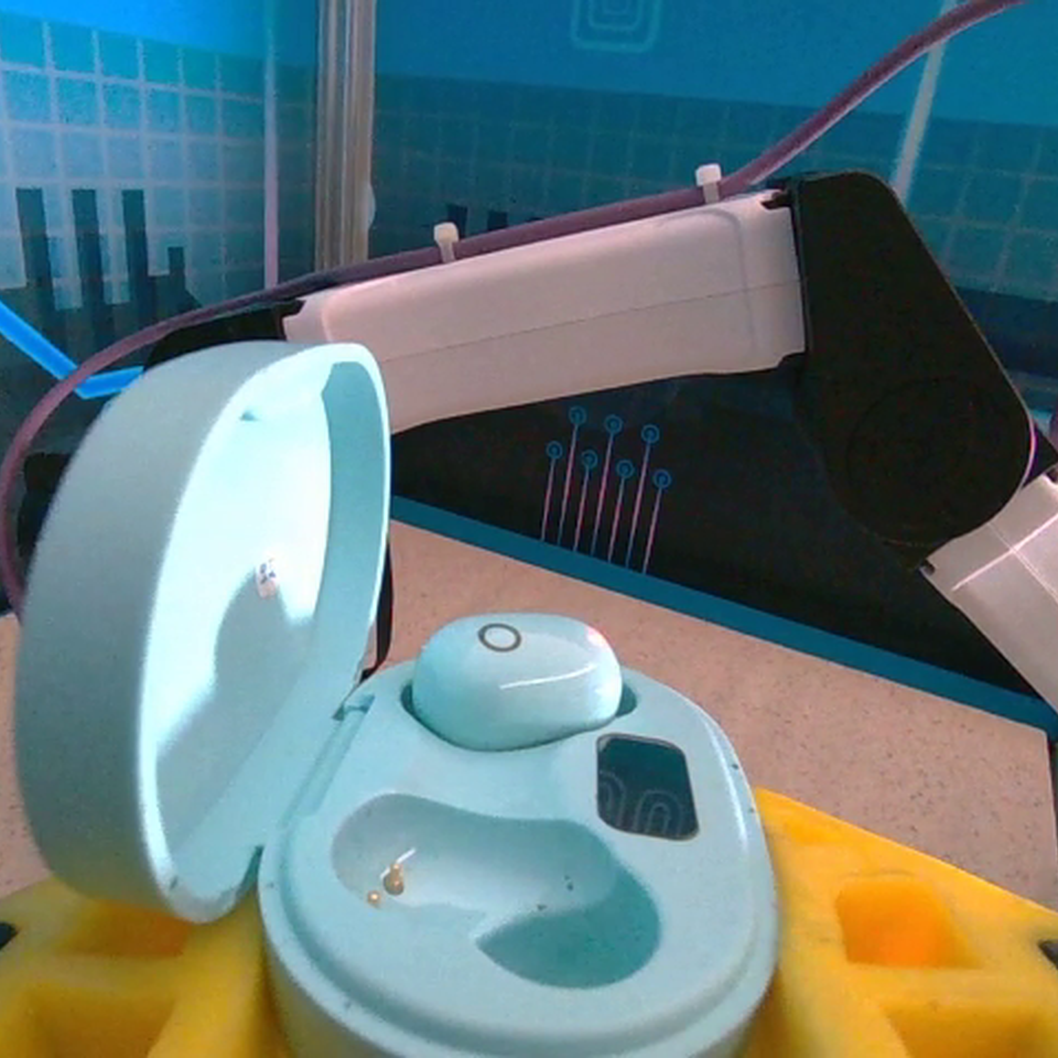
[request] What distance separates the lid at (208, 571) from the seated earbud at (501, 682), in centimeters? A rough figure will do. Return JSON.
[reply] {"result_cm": 3}
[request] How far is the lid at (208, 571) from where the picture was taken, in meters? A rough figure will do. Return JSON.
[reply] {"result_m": 0.07}
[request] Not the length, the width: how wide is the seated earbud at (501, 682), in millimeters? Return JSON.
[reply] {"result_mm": 21}
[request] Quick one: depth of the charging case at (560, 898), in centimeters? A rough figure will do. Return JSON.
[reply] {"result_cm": 6}
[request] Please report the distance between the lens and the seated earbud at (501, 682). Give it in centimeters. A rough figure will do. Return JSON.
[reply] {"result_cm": 8}
